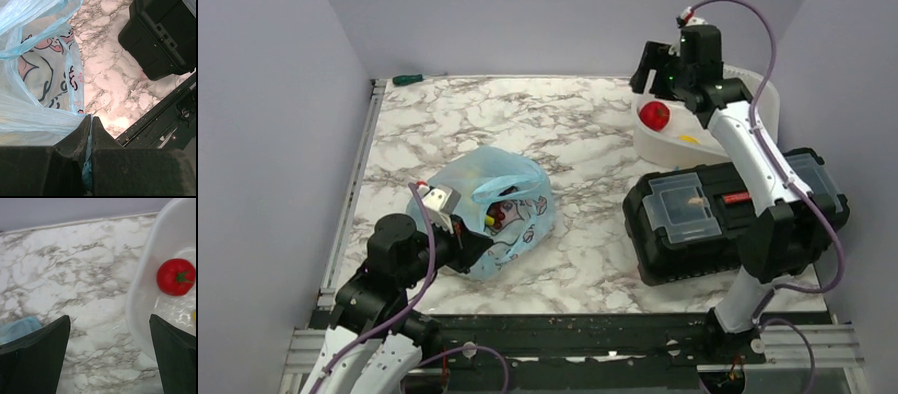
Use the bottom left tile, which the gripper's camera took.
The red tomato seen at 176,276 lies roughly 9 inches from the fingertips.
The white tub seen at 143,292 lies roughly 6 inches from the fingertips.
